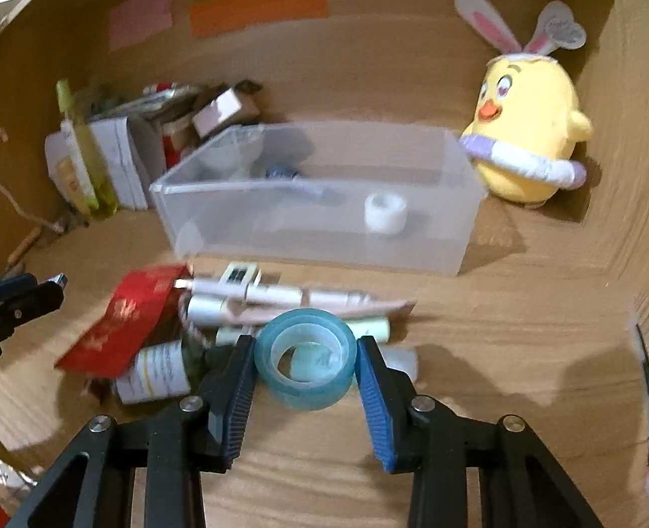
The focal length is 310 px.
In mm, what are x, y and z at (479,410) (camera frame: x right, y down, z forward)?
(89, 82, 146)

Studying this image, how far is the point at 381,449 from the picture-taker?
0.233 feet

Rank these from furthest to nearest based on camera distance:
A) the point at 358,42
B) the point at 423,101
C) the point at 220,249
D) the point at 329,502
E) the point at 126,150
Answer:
the point at 423,101 → the point at 358,42 → the point at 126,150 → the point at 220,249 → the point at 329,502

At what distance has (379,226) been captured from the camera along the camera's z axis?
0.716 ft

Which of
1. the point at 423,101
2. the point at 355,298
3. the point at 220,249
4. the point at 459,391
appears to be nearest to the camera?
the point at 459,391

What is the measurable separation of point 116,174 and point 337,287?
0.346 m

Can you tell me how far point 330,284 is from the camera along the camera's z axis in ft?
0.776

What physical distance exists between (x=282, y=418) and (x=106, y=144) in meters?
0.398

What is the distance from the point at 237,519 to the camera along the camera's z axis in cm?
10.9

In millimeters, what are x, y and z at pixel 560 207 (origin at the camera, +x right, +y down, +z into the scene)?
(301, -72, 306)

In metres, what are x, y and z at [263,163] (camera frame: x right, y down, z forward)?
(-0.075, -0.126, 0.368)

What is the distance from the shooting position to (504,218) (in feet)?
0.959

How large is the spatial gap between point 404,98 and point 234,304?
360 millimetres

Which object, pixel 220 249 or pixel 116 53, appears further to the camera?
pixel 116 53

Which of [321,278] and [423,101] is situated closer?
[321,278]

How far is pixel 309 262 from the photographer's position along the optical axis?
0.256 m

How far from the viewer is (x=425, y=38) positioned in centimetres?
31.7

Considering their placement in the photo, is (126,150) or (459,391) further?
(126,150)

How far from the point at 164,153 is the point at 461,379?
429 millimetres

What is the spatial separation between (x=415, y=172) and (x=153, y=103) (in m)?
0.335

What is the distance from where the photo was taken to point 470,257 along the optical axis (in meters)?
0.248

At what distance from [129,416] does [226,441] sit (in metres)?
0.140

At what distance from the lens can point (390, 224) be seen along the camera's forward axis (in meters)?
0.215
